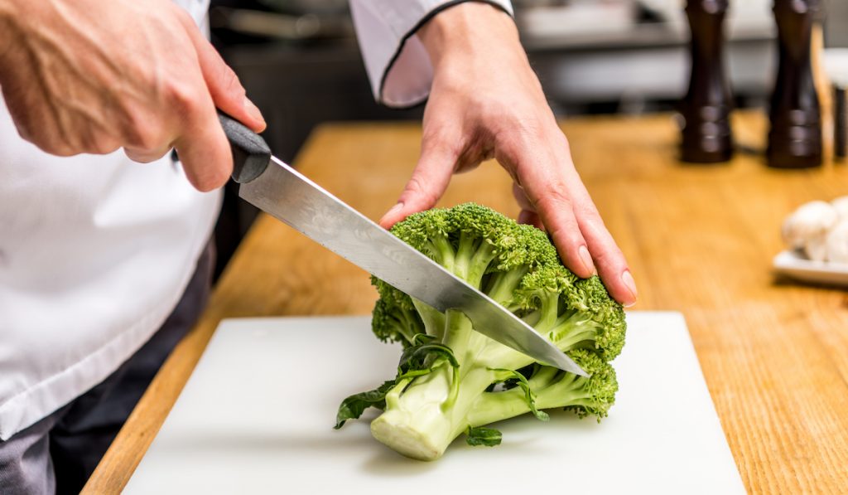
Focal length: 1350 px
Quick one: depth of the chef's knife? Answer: I'd say 69.7cm.
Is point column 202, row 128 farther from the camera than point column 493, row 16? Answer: No.
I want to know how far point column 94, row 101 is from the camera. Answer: Point column 94, row 101 sits about 62.0cm away.
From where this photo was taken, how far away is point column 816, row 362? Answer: I'd say 79.0cm.
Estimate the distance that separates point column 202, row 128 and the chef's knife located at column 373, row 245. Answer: Close to 11.3cm.
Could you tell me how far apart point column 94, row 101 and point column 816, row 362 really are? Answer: 43.9cm or so.
